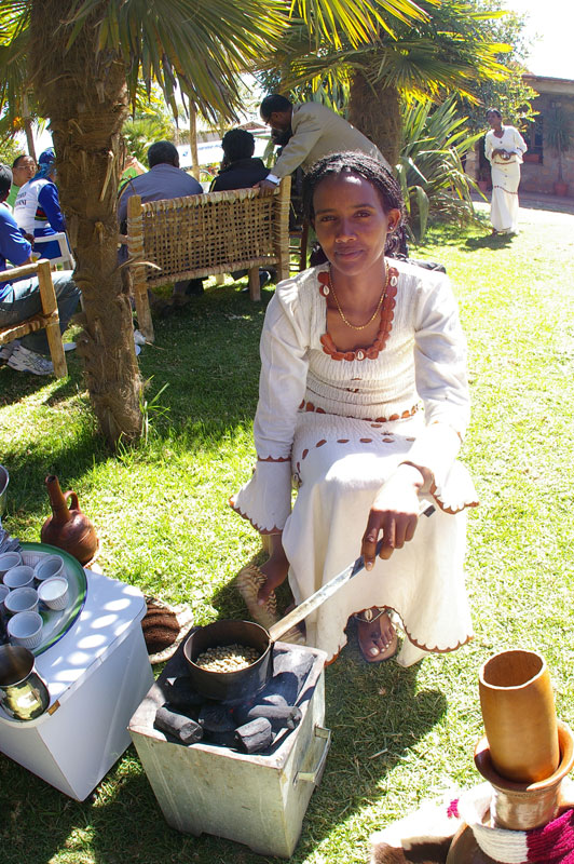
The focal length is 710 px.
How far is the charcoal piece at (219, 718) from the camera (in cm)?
196.8
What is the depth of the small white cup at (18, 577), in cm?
233.0
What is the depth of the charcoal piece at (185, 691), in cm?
205.7
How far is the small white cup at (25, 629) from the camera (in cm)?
213.7
